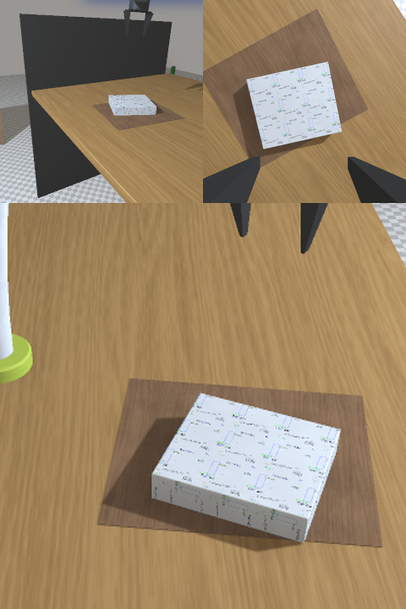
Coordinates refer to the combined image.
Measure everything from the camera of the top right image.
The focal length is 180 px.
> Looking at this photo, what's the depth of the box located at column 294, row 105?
The distance from the camera to the box located at column 294, row 105 is 0.383 metres.
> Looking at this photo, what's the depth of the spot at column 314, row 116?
The distance from the camera to the spot at column 314, row 116 is 0.387 metres.
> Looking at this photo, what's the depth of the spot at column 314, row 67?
The distance from the camera to the spot at column 314, row 67 is 0.378 metres.
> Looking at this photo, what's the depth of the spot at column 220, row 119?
The distance from the camera to the spot at column 220, row 119 is 0.415 metres.
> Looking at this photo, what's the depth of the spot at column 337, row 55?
The distance from the camera to the spot at column 337, row 55 is 0.416 metres.
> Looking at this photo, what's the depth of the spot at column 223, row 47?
The distance from the camera to the spot at column 223, row 47 is 0.401 metres.
